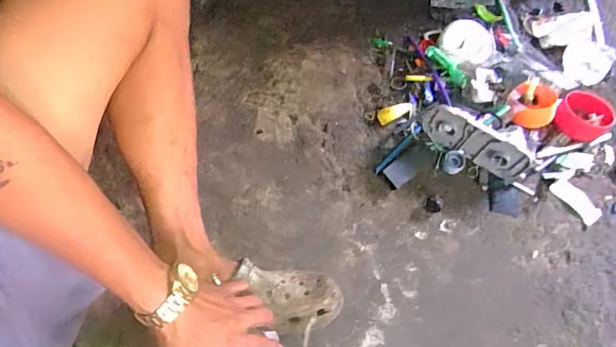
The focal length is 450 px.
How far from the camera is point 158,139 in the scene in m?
0.530

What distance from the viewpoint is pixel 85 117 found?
0.470m

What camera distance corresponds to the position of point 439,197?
0.747 meters

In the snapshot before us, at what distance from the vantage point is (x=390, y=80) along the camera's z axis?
2.749 feet

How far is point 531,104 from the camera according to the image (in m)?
0.769

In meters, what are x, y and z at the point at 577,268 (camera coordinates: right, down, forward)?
(0.418, 0.147, 0.703)

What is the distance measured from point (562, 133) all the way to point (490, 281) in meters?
0.286

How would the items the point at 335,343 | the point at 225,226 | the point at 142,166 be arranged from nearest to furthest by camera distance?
1. the point at 142,166
2. the point at 335,343
3. the point at 225,226

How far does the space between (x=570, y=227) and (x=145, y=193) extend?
0.646 m

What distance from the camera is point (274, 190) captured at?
76.1cm

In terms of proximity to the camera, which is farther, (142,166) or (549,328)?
(549,328)

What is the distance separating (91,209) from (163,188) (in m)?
0.176

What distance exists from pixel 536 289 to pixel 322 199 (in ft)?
1.179

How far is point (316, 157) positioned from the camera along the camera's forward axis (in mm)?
783

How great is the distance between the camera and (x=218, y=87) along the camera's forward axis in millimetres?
836

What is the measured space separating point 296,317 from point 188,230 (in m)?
0.182

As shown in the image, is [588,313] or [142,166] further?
[588,313]

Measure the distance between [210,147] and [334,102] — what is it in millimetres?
236

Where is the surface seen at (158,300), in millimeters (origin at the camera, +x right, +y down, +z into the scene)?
(-148, 125, 446)

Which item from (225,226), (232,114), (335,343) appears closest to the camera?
(335,343)

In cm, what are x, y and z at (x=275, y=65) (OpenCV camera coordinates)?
(-6.1, -20.3, 84.7)

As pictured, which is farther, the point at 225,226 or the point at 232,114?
the point at 232,114

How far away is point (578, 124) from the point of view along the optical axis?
0.771 m
